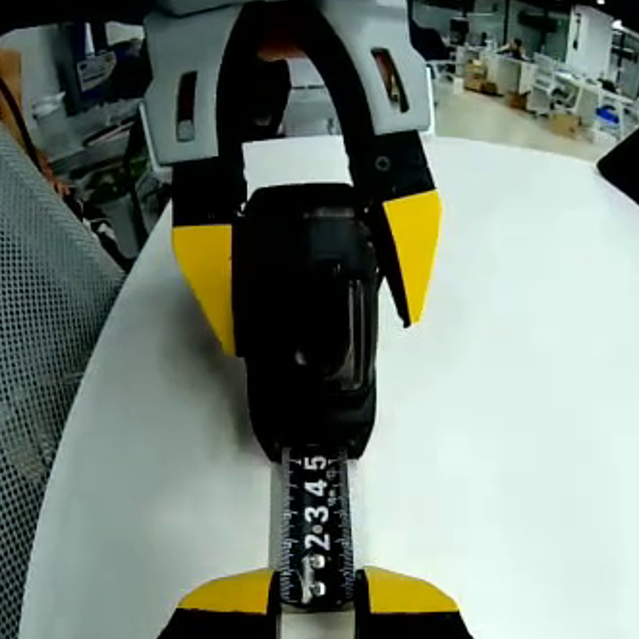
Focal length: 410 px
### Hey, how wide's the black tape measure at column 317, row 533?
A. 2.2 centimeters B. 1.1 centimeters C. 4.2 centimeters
A. 2.2 centimeters

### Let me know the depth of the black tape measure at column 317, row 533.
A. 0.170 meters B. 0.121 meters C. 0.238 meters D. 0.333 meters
B. 0.121 meters

